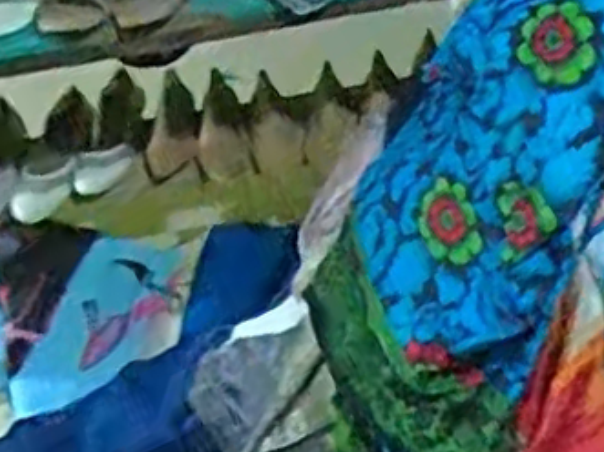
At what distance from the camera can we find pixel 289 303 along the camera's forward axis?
1.340 metres

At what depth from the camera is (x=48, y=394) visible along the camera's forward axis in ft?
5.299

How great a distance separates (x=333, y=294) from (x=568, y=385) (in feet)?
1.103

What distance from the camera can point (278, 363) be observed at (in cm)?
135.7

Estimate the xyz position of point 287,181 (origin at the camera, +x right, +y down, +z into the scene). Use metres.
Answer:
(-0.024, -0.076, 1.752)

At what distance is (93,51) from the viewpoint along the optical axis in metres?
1.279

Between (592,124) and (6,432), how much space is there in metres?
1.075

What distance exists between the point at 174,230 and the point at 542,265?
3.365 feet

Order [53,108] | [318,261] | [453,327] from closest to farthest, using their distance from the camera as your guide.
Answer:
[453,327], [318,261], [53,108]

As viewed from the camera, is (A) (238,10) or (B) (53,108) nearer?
(A) (238,10)

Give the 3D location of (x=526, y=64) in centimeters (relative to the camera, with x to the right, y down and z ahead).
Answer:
(19.8, -14.2, 90.0)

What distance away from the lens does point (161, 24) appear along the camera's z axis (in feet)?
4.229

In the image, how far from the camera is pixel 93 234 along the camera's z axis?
1.822 metres

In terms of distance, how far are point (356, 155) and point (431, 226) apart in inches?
12.26

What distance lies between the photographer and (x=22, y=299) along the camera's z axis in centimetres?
178.7

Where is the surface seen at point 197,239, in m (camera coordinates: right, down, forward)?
(-0.178, 0.021, 1.825)

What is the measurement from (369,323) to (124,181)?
0.734 metres

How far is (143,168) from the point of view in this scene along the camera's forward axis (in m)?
1.667

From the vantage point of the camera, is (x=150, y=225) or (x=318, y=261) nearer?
(x=318, y=261)

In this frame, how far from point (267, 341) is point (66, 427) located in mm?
345

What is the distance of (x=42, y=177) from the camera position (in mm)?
1613

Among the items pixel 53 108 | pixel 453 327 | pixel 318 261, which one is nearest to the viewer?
pixel 453 327
